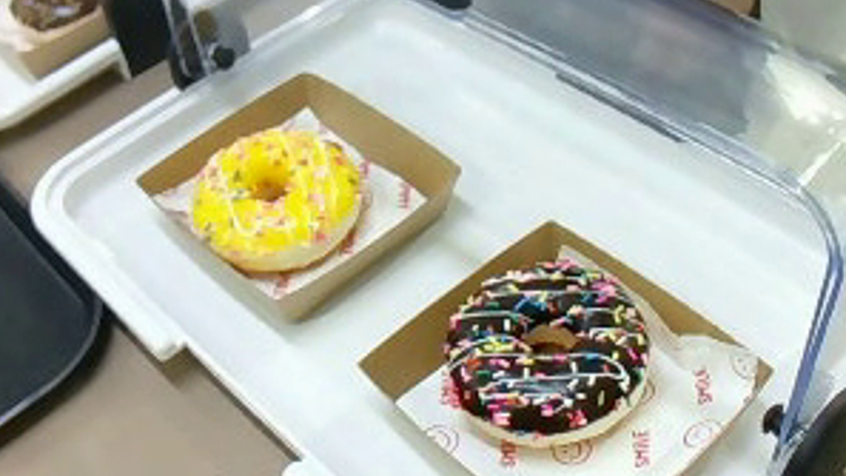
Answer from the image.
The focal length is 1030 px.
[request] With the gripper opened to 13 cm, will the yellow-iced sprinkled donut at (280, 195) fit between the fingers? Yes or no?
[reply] yes
